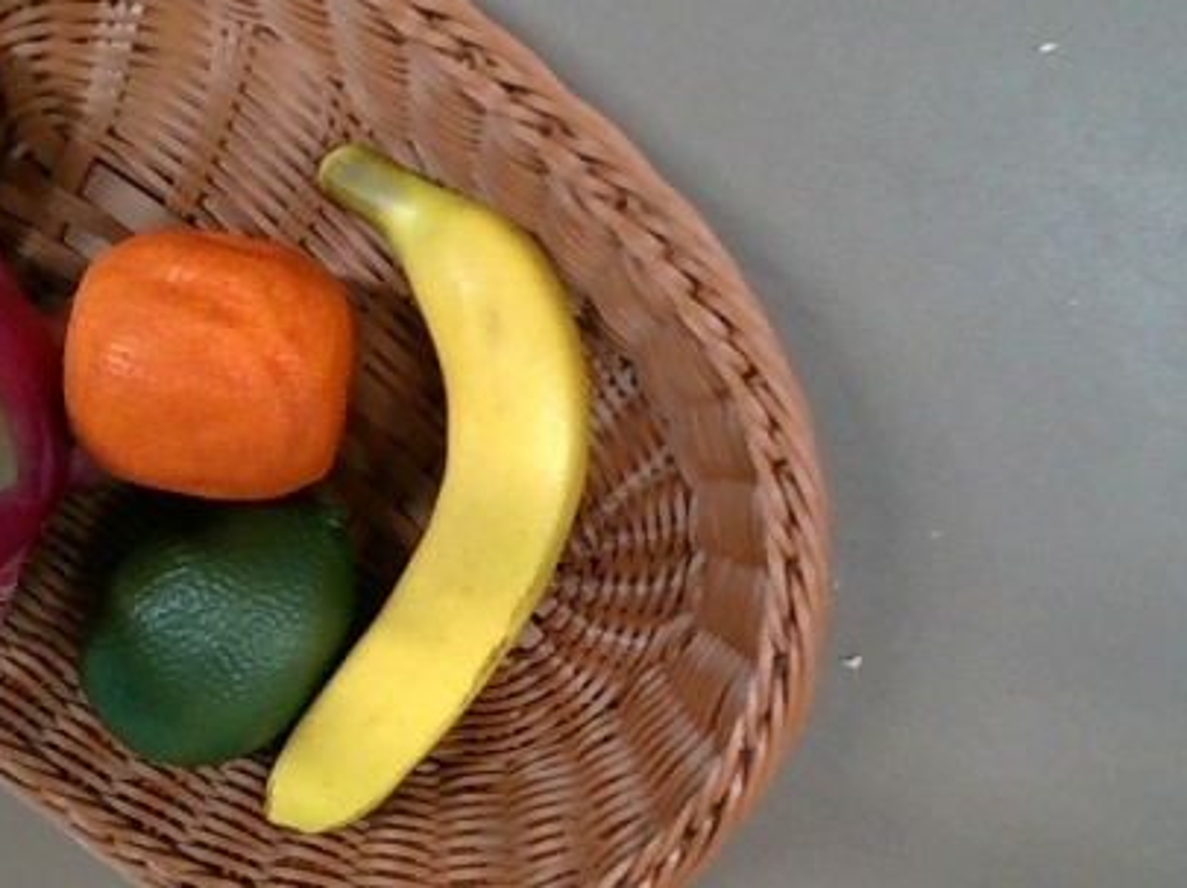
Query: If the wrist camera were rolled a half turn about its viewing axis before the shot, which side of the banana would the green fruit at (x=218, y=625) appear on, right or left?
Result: right
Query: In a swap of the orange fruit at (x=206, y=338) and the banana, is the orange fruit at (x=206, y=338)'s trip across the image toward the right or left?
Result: right
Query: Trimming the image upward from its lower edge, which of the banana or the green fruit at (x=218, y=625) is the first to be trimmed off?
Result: the green fruit
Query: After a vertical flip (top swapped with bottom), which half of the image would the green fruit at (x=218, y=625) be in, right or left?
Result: left
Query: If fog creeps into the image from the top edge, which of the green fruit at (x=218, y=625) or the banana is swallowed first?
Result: the banana
